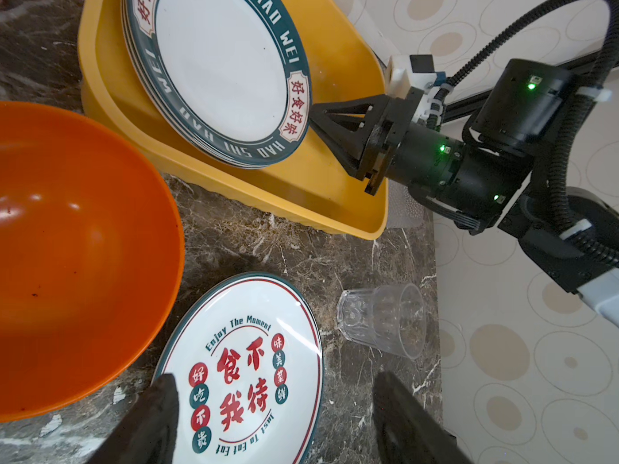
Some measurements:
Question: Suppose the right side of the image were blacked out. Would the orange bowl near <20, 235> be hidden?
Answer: No

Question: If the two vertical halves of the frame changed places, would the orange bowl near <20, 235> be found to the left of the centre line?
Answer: No

